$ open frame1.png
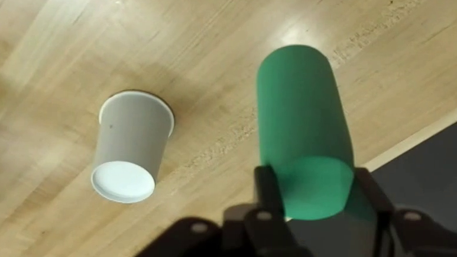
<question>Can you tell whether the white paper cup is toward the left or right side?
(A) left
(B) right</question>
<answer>A</answer>
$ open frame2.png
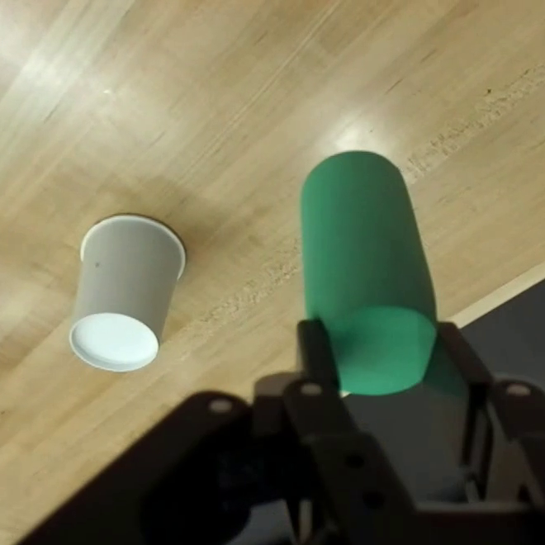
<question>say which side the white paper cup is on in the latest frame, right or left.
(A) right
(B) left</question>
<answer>B</answer>
